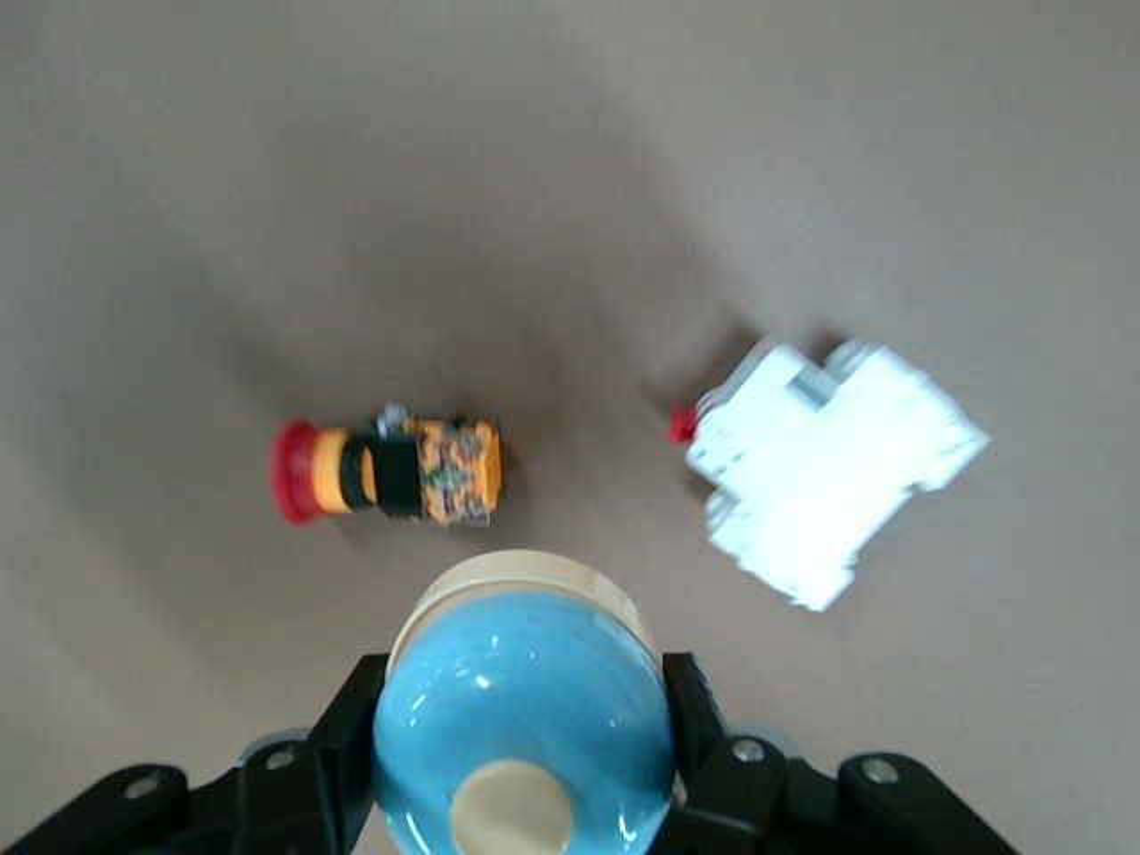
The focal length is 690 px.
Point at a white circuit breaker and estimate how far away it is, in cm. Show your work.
Position in the image: (813, 453)
Opposite edges: (720, 548), (901, 362)
Size in the image = sqrt((901 - 720)^2 + (548 - 362)^2) = 260 px
Actual size ≈ 7.8 cm
Depth = focal length * actual size / size in the image = 690 * 7.8 / 260 = 20.7 cm
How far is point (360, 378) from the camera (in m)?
0.262
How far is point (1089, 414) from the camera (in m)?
0.227
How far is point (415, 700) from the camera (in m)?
0.118
